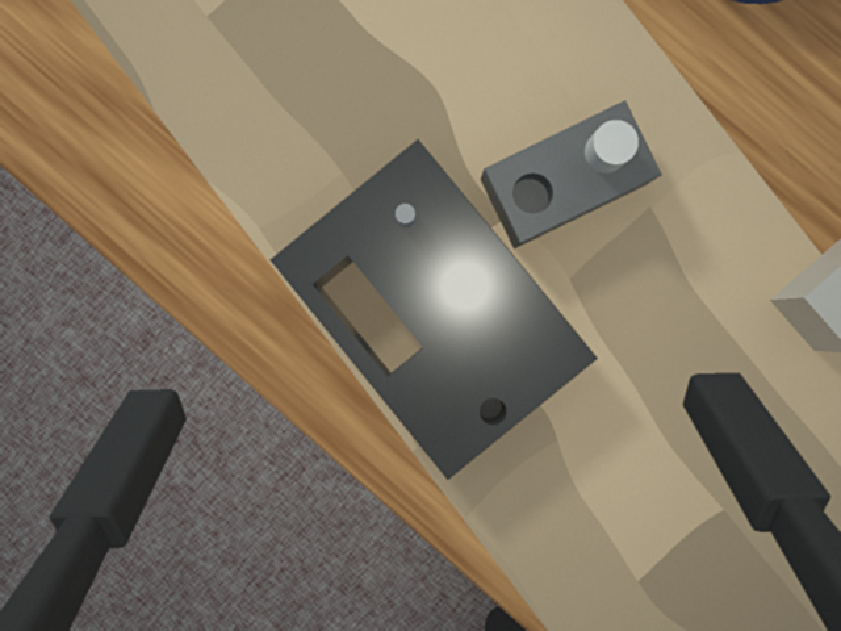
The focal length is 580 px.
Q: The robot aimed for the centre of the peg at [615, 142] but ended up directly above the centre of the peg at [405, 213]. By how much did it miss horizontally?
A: 3.9 in.
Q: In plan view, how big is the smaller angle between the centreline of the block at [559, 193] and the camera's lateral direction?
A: 26°.
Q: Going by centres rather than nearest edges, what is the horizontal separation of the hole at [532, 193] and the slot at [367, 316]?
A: 3.8 in.
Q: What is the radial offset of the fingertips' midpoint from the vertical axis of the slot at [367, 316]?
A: 1.4 in.
